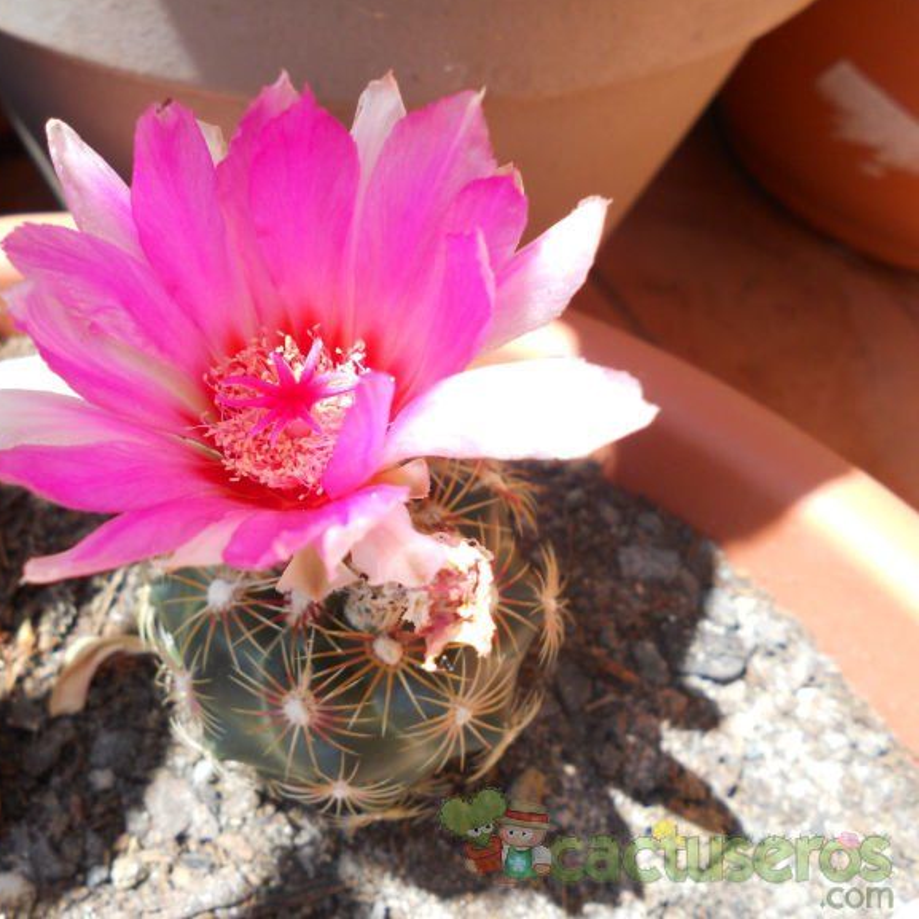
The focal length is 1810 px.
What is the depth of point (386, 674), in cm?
19.7
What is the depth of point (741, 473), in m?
0.249
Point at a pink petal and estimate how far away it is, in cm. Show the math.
Pixel: (413, 220)
Endpoints: (371, 367), (451, 96)
Apparent span = sqrt((451 - 371)^2 + (367 - 96)^2) = 283 px
Physical span ≈ 2.8 cm
Depth = focal length * physical span / apparent span = 1810 * 2.8 / 283 = 17.9 cm
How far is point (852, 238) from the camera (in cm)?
33.4
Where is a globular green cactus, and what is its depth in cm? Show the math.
Pixel: (362, 660)
Endpoints: (177, 714), (563, 602)
Apparent span = sqrt((563 - 177)^2 + (714 - 602)^2) = 402 px
Physical span ≈ 4.5 cm
Depth = focal length * physical span / apparent span = 1810 * 4.5 / 402 = 20.3 cm
